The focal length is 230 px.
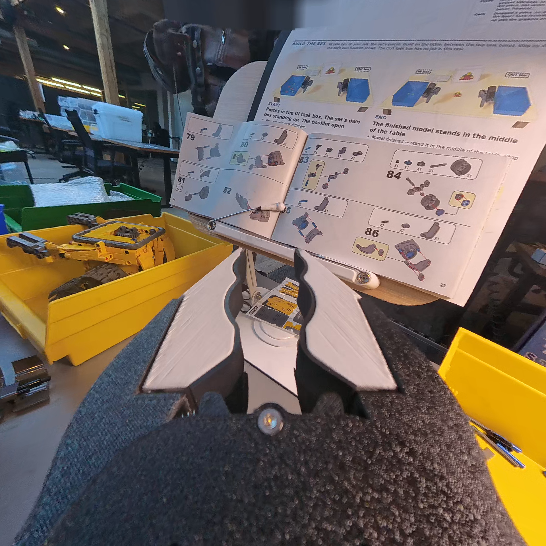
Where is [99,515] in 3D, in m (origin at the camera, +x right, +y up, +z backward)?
(-0.030, -0.041, -0.039)

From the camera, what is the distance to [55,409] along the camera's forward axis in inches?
9.13

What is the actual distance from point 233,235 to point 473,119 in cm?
25.4

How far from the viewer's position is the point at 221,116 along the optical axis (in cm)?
31.5

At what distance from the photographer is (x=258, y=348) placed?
33.4 cm

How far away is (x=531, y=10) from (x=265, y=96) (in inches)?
9.89

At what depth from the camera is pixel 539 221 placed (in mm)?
1307

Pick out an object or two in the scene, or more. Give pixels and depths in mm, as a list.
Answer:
- open instruction booklet (325, 201): 245 mm

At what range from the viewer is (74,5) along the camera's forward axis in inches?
167.57

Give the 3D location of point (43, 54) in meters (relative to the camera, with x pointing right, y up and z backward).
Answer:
(-4.780, 4.549, -4.774)

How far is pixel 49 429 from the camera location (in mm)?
216

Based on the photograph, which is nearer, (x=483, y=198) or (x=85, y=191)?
(x=483, y=198)

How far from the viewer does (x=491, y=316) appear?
5.180 feet

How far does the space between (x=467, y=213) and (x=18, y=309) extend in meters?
0.486

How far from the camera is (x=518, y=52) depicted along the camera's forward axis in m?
0.198

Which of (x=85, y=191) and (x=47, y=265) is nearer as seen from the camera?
(x=47, y=265)

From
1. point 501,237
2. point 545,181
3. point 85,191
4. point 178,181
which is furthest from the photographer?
point 501,237

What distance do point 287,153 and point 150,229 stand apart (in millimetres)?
249
